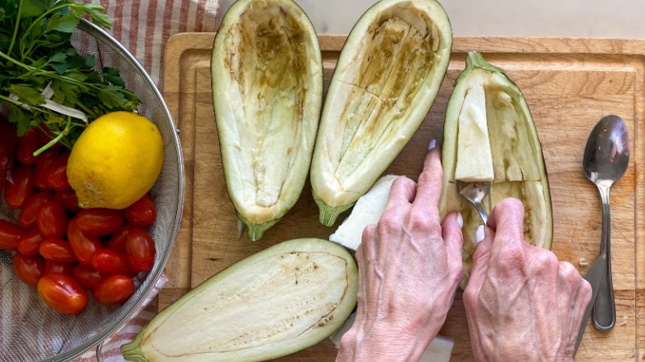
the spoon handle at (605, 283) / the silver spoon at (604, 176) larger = silver spoon
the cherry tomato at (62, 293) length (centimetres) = 4.1
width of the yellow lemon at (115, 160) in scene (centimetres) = 6.5
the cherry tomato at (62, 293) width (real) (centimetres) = 2.9
